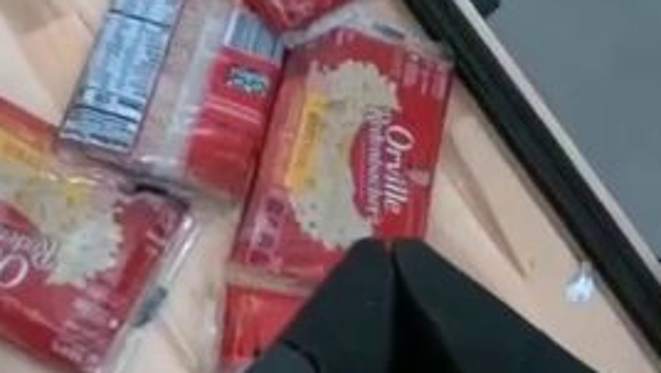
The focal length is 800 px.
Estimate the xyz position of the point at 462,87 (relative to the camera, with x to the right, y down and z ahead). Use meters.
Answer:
(0.086, -0.065, 0.527)

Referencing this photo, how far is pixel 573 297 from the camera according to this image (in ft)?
1.660

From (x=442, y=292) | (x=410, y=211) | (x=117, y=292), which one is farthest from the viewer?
(x=410, y=211)

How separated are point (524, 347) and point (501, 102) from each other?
0.457 metres

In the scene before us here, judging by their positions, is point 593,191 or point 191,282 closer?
point 191,282

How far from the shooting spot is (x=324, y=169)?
1.515 ft

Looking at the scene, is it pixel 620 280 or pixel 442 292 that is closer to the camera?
pixel 442 292

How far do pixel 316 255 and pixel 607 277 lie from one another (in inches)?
7.73

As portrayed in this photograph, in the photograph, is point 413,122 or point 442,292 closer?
point 442,292

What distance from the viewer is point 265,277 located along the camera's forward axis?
0.433m

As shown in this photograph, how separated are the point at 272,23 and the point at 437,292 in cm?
39.3

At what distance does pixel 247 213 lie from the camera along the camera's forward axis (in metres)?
0.444

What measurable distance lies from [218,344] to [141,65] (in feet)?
0.504

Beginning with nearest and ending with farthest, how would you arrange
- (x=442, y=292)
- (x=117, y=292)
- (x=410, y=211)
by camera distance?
1. (x=442, y=292)
2. (x=117, y=292)
3. (x=410, y=211)

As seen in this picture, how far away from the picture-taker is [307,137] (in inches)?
18.27

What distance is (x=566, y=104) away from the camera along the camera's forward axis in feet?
5.513

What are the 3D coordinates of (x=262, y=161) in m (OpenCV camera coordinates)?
(-0.039, -0.014, 0.456)

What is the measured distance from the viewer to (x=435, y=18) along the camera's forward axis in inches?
20.43

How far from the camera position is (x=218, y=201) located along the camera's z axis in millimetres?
439

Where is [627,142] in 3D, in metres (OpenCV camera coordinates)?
(0.623, -0.095, 1.702)

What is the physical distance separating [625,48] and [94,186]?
1594mm

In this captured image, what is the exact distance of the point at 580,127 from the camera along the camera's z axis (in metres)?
1.673

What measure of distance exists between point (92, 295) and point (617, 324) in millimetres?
318
